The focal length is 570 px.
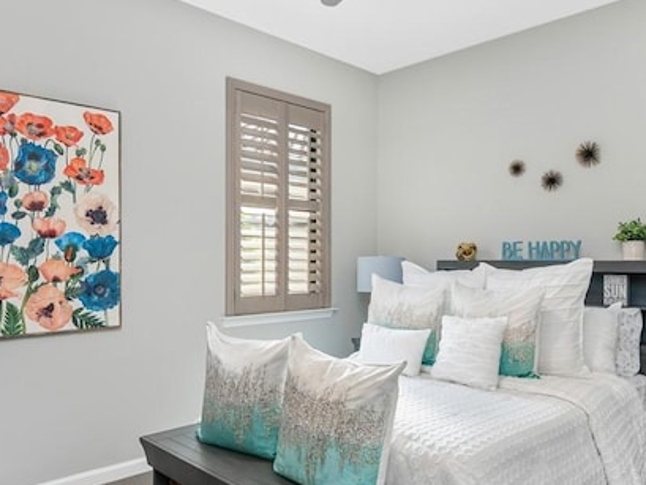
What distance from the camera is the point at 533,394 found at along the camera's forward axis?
2656 millimetres

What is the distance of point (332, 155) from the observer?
4.57m

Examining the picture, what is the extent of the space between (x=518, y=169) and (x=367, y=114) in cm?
142

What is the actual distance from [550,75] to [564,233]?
3.48ft

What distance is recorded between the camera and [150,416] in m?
3.41

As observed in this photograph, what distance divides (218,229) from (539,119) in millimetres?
2287

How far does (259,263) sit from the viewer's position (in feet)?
13.1

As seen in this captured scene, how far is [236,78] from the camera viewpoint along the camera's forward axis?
3.89 metres

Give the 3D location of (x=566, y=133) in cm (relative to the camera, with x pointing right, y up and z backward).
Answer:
(159, 71, -382)

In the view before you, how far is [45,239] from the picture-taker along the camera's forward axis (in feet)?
9.69

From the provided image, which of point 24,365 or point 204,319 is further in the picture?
point 204,319

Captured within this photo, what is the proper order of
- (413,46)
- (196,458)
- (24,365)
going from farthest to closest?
(413,46) > (24,365) > (196,458)

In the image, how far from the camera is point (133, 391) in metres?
3.33

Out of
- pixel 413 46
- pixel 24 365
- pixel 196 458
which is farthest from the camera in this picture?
pixel 413 46

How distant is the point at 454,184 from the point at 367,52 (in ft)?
3.95

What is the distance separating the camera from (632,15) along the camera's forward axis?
354cm

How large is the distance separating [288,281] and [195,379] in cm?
100

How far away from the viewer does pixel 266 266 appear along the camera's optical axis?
4.05 metres

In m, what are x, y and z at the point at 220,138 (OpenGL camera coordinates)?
(-0.68, 0.69, -3.79)

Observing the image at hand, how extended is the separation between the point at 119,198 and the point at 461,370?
6.86 ft

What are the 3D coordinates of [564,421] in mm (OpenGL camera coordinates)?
(989, -732, -2356)

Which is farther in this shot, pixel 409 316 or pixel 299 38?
pixel 299 38

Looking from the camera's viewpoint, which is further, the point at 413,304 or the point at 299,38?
the point at 299,38
